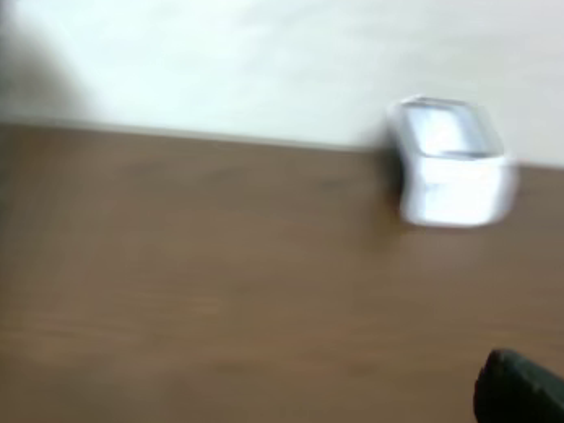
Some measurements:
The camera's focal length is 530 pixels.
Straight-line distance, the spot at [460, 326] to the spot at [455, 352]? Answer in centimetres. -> about 3.0 cm
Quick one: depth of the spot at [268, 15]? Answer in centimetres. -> about 55.2 cm
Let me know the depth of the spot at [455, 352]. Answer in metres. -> about 0.380 m
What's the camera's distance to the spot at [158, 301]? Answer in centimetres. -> about 36.4 cm
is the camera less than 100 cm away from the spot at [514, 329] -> yes
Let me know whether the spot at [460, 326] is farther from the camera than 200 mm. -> yes
